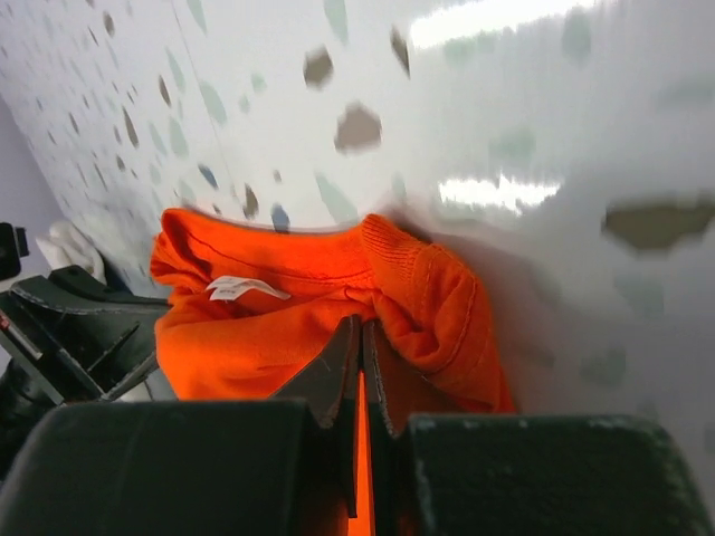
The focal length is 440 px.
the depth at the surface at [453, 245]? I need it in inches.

Around 4.5 inches.

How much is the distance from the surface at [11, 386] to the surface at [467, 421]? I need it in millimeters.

Around 391 millimeters.

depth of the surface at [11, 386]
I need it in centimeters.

Around 31.3 centimeters.

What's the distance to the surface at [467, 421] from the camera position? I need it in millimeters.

Around 33 millimeters.

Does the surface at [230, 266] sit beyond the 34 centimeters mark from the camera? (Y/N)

N.

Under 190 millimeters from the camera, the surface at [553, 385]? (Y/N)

Y.

